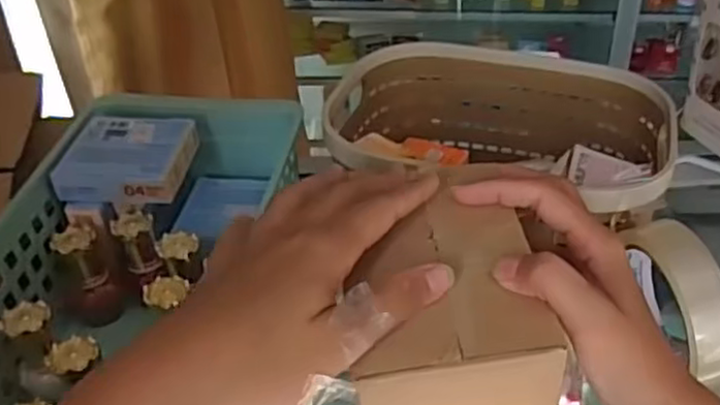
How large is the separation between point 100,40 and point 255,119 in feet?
2.044

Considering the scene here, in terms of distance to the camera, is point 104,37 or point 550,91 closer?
point 550,91

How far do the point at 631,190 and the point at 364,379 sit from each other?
7.81 inches

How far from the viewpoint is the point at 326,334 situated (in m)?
0.248

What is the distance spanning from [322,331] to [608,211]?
20.3 centimetres

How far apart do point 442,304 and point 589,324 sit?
6.0 centimetres

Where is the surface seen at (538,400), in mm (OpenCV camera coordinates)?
(74, 82, 280)

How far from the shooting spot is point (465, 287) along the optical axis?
0.952ft

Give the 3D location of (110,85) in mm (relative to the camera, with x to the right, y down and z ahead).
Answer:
(-334, -158, 1068)

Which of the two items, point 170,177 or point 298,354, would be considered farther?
point 170,177

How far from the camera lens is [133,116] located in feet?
1.570

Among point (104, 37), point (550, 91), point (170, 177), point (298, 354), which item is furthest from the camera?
point (104, 37)

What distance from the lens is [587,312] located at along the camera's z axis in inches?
10.62

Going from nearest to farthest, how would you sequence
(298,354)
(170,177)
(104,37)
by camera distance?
(298,354) < (170,177) < (104,37)

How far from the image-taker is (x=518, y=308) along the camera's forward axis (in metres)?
0.280

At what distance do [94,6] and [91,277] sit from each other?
665 mm

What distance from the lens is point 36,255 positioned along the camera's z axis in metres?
0.424

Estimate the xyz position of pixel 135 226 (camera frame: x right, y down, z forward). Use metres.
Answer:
(-0.124, 0.015, 0.434)

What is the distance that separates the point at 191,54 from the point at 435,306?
3.331 ft

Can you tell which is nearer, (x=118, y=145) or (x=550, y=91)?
(x=118, y=145)

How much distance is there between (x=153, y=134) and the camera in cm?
46.3

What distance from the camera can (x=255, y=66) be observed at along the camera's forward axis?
4.814 feet

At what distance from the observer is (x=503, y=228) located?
1.050ft
